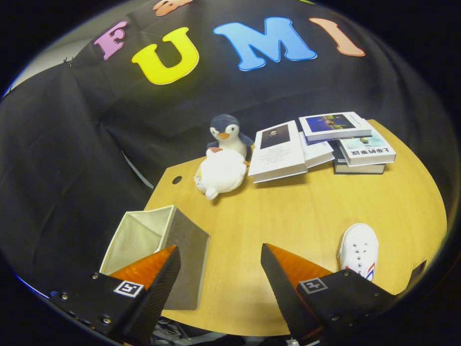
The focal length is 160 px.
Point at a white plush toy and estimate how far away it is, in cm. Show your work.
Pixel: (220, 174)
Endpoints: (200, 164), (240, 184)
Apparent size = sqrt((240 - 200)^2 + (184 - 164)^2) = 45 px
True size: about 14.4 cm
Depth = focal length * true size / apparent size = 160 * 14.4 / 45 = 51.2 cm
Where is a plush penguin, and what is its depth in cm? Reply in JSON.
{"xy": [233, 141], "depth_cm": 54.4}
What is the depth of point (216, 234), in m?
0.436
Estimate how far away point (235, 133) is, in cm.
51.8
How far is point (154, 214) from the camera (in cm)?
36.6
